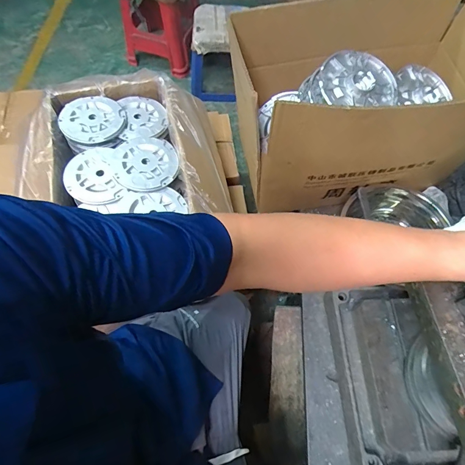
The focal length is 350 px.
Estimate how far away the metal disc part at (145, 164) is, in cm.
73.8
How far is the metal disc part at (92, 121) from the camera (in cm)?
77.7
